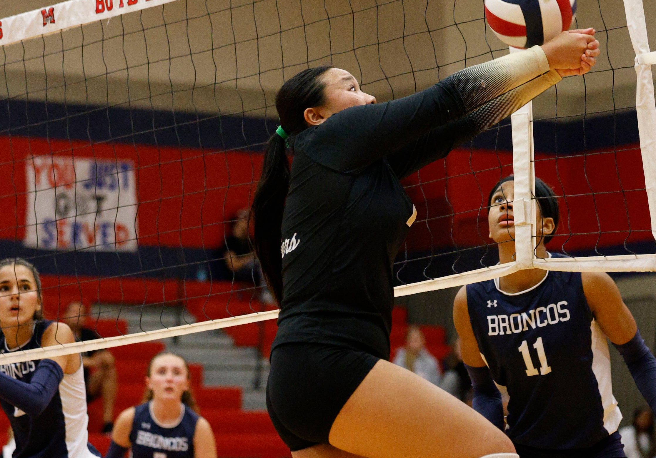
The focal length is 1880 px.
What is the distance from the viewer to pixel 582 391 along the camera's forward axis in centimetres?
728

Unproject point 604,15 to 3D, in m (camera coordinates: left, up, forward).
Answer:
(-3.27, 2.52, 22.23)

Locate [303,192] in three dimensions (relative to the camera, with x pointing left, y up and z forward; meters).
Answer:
(0.07, 0.10, 5.19)

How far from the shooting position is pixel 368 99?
5697mm

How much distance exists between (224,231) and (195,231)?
2315 millimetres

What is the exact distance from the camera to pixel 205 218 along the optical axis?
90.1ft

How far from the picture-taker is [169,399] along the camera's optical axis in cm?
1171

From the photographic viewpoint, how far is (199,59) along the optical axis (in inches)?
1053

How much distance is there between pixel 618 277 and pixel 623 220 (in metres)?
0.84

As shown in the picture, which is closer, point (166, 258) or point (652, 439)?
point (652, 439)

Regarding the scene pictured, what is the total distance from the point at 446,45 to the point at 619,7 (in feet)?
7.56

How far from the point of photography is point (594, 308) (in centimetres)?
741

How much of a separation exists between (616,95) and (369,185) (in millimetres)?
20432

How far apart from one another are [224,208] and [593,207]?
971 centimetres

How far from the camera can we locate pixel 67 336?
9.18m

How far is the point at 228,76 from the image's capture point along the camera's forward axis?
26.9m

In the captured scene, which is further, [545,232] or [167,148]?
[167,148]

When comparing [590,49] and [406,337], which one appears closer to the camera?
[590,49]

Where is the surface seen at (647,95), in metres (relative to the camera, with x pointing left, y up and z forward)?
(-1.17, 0.49, 6.89)

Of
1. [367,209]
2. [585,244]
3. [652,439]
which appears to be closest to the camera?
[367,209]

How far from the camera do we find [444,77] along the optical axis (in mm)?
24588

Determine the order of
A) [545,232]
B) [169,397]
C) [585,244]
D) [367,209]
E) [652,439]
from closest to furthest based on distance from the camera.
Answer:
[367,209] → [545,232] → [169,397] → [652,439] → [585,244]

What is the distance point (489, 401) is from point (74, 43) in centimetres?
1819
